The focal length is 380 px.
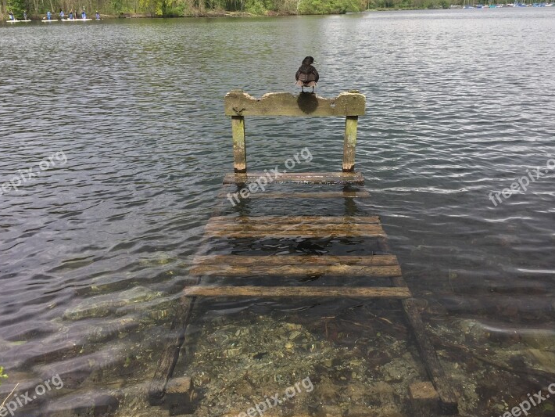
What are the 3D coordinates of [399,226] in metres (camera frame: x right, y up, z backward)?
(3.02, -0.44, -9.26)

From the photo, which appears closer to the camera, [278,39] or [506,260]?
[506,260]

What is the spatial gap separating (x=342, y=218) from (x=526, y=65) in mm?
30336

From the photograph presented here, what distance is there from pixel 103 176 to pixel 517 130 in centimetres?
1638

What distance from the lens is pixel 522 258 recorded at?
7924 mm

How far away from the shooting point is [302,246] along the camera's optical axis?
855 centimetres

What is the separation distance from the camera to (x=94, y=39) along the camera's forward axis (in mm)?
55479

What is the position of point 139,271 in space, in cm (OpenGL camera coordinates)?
(-280, -128, -781)

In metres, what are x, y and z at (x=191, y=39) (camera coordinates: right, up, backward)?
(-12.34, 24.40, -54.85)

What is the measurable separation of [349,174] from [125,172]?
23.9ft

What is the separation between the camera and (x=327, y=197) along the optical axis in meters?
10.4

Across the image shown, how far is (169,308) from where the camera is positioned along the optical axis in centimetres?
682

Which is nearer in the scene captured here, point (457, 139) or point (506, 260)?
point (506, 260)

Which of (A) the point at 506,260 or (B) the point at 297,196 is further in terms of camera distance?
(B) the point at 297,196

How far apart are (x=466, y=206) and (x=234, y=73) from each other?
2391 cm

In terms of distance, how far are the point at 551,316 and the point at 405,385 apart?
3194 millimetres

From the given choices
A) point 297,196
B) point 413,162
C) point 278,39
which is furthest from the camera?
point 278,39

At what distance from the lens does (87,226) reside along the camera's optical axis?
953 centimetres

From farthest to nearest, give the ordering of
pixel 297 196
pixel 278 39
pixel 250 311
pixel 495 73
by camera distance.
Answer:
pixel 278 39
pixel 495 73
pixel 297 196
pixel 250 311

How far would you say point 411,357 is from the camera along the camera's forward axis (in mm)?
5696

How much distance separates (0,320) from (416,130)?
15548mm

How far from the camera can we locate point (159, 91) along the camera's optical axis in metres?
24.8

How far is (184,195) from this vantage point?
36.4 feet
